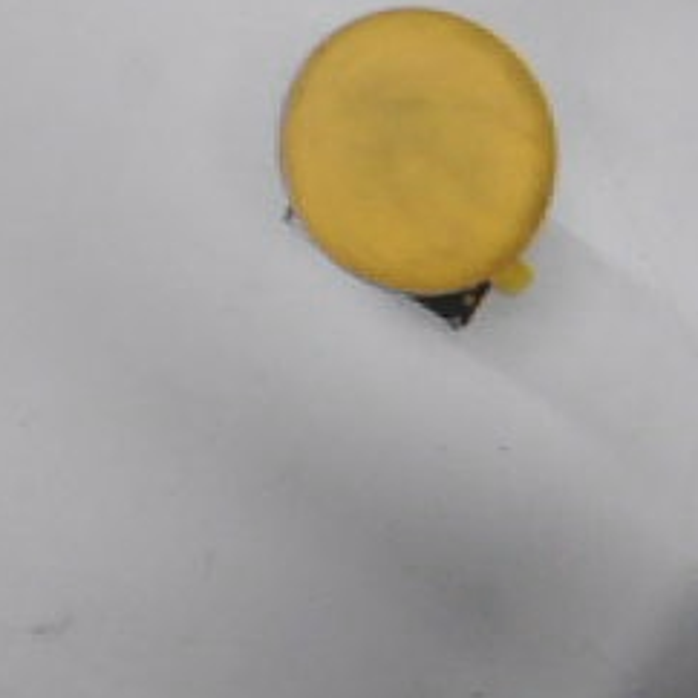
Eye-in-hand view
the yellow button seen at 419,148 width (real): 3.8 centimeters
